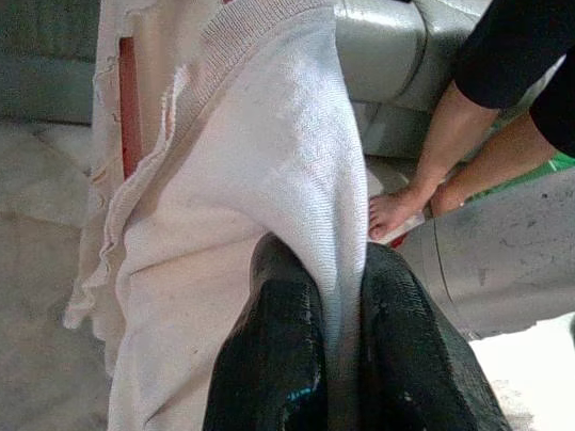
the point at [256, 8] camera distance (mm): 105
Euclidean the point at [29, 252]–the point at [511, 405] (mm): 1044
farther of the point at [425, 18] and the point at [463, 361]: point at [425, 18]
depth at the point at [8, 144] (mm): 918
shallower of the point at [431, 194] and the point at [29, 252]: point at [29, 252]
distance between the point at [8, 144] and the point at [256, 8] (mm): 1004
